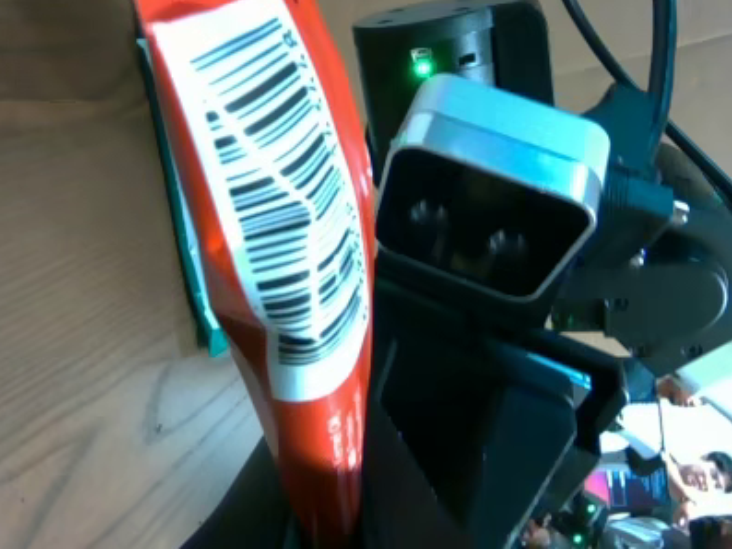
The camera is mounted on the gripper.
Splitting the photo down the middle, which half would be wrong to throw away if the red packet near column 255, row 91 is needed, right or left? left
Would pulling the barcode near column 235, row 50 to the left bring it closer to the centre of the photo? no
